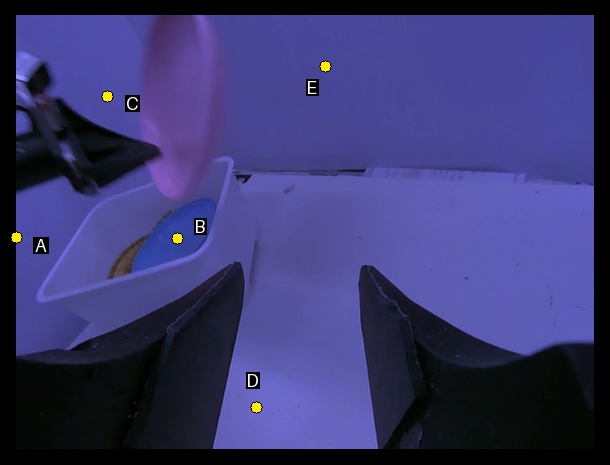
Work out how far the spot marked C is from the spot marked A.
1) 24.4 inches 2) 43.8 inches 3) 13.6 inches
3
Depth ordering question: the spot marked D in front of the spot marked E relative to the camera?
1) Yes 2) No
1
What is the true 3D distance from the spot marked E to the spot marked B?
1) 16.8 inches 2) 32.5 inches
1
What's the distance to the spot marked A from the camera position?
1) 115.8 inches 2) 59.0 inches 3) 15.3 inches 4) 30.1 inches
4
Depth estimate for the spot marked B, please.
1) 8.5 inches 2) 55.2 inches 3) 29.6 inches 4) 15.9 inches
3
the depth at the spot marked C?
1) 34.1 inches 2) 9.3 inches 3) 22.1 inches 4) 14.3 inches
1
